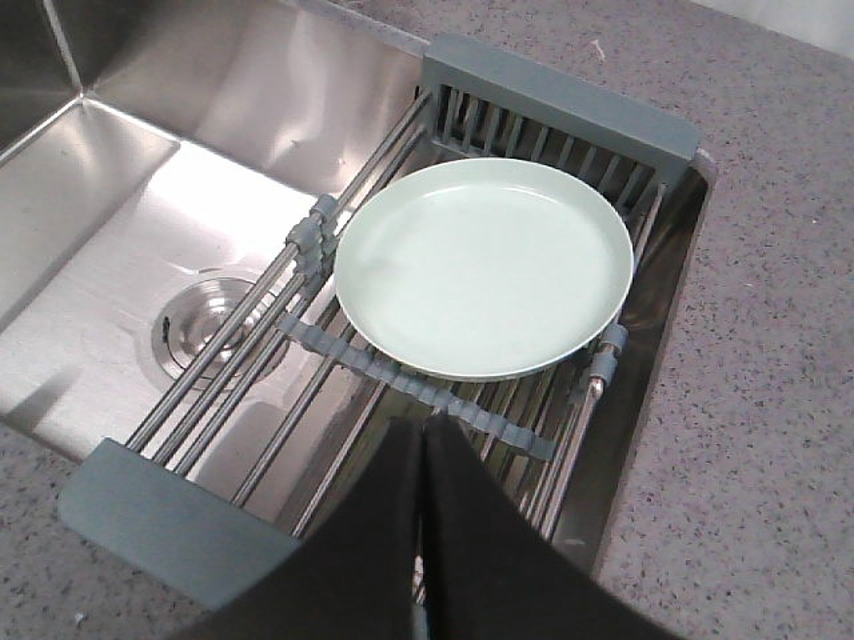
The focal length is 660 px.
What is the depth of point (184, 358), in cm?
53.8
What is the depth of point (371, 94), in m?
0.516
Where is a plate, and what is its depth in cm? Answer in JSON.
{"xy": [482, 267], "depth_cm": 42.7}
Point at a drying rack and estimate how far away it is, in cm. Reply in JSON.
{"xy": [485, 100], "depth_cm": 46.4}
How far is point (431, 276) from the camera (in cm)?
42.6
